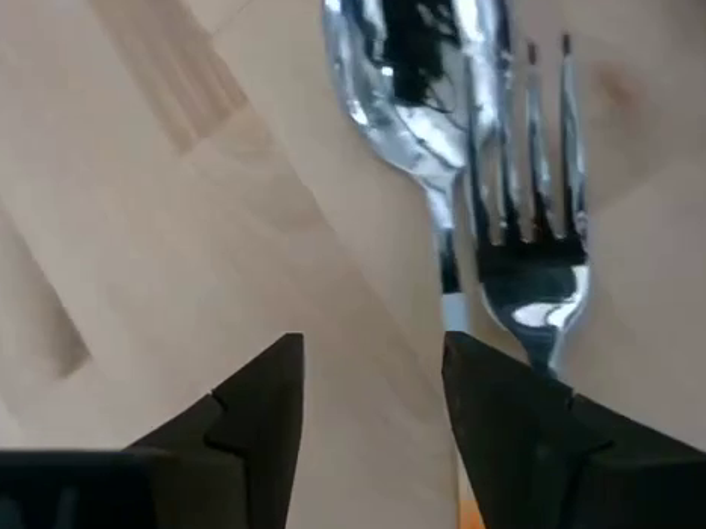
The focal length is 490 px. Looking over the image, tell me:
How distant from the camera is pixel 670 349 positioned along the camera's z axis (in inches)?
4.30

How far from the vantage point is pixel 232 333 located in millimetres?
137

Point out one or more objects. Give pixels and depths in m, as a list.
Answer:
- fork [532, 271]: 0.114 m
- spoon [410, 53]: 0.113 m

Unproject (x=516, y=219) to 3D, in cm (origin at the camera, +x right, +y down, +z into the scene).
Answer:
(3.7, -1.0, 11.4)

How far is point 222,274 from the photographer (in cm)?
13.7

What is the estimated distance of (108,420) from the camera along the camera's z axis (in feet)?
0.497

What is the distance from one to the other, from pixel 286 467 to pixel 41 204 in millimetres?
125

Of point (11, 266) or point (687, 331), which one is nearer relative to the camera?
point (687, 331)

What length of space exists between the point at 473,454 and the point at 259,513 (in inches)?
1.66

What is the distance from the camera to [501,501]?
0.260 ft

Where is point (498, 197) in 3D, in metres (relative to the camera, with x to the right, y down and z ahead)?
(0.033, -0.016, 0.115)

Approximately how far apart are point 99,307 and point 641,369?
14.9 centimetres

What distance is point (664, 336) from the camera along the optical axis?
0.109 metres

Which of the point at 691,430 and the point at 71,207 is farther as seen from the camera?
the point at 71,207

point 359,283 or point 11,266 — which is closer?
point 359,283

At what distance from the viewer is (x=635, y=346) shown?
111 millimetres

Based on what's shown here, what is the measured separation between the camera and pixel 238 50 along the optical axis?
0.130 meters

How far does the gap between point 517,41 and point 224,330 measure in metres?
0.104
